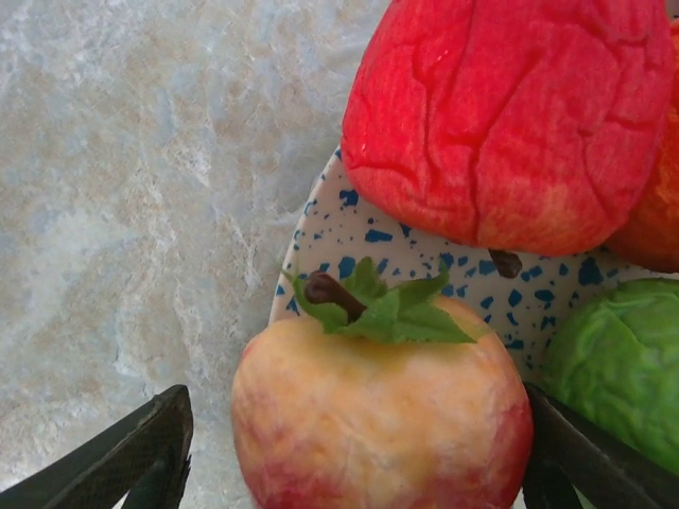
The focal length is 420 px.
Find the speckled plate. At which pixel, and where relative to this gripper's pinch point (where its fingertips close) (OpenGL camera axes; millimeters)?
(424, 265), offset (21, 32, -21)

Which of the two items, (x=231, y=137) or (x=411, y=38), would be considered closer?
(x=411, y=38)

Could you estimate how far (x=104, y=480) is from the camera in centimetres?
6.2

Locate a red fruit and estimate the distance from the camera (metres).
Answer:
(509,117), 0.061 metres

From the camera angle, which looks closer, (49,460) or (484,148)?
(484,148)

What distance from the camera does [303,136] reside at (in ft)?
0.389

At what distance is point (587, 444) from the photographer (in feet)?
0.214

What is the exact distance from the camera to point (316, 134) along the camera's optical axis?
0.119 m

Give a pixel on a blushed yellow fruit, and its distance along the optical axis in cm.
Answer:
[382, 414], 6.6 cm

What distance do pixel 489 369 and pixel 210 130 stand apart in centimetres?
9.4

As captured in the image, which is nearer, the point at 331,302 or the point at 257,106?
the point at 331,302

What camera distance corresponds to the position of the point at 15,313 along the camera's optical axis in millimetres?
109

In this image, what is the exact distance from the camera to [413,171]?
0.067 m

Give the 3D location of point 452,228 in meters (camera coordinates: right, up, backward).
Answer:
(0.018, 0.004, -0.069)

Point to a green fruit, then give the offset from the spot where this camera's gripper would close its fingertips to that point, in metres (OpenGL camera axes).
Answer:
(621, 366), offset (0.050, 0.014, 0.019)

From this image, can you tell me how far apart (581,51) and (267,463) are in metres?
0.081

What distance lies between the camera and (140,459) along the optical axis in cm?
7.2

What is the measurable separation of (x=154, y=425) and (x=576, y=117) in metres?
0.089

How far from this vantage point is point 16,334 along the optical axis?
10.9cm

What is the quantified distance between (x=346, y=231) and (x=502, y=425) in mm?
60

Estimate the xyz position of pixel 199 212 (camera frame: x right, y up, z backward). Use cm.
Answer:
(-4.0, 1.2, -11.5)
